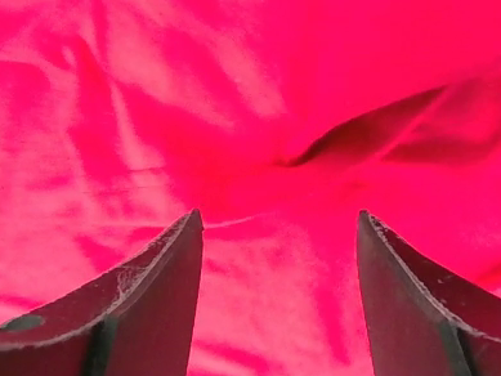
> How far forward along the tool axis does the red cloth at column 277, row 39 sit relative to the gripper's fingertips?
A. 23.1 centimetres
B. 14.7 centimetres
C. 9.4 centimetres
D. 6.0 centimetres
D. 6.0 centimetres
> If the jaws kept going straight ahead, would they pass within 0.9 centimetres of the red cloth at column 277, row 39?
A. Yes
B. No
B. No
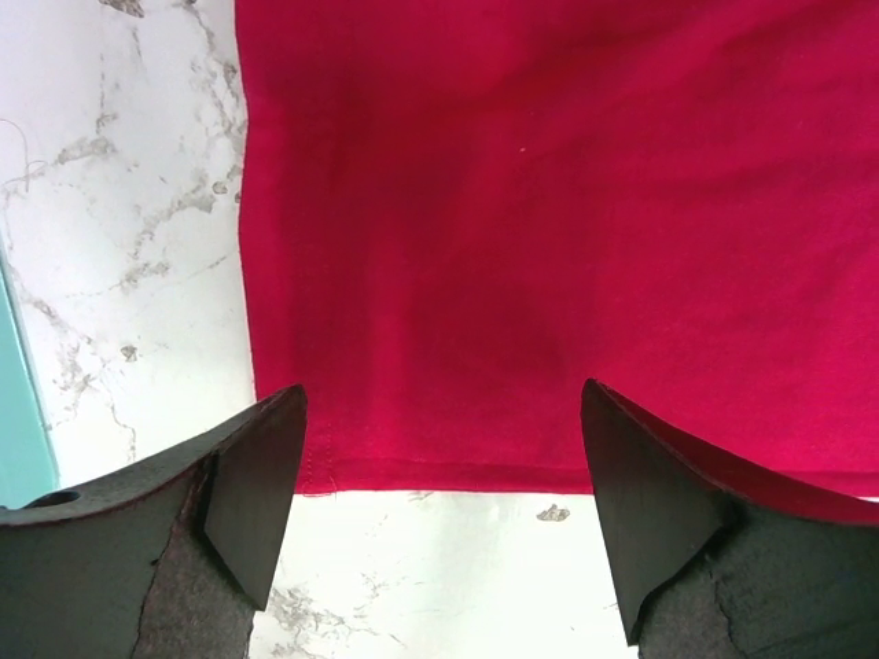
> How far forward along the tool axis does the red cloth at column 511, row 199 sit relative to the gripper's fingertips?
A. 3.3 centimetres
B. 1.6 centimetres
A. 3.3 centimetres
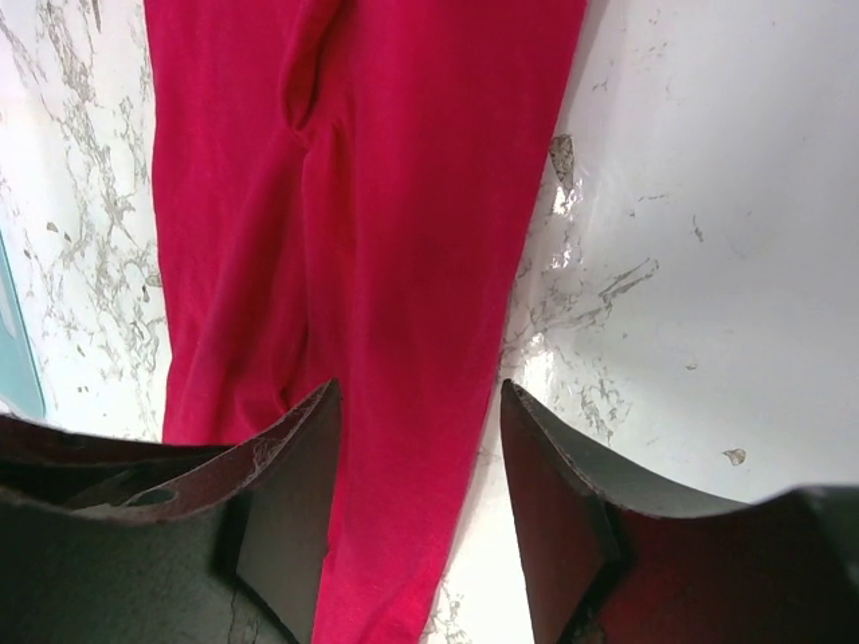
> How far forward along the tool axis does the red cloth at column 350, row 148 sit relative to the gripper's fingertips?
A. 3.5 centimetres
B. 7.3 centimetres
B. 7.3 centimetres
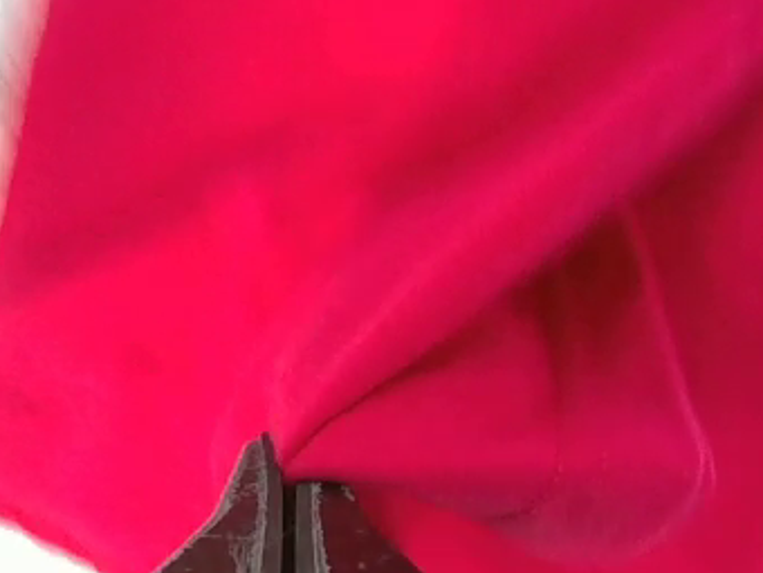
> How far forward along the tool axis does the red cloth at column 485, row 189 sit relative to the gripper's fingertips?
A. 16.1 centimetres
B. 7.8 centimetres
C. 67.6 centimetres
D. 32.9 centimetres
B. 7.8 centimetres
